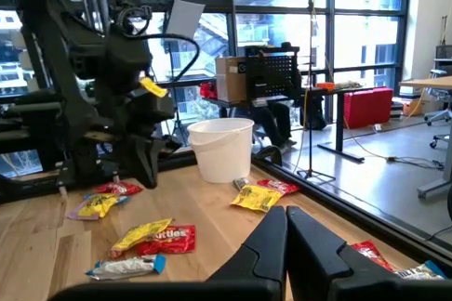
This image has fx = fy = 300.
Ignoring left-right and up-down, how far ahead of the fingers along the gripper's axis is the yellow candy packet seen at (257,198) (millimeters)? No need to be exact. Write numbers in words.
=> Three hundred ninety-two millimetres
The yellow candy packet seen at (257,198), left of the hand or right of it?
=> Left
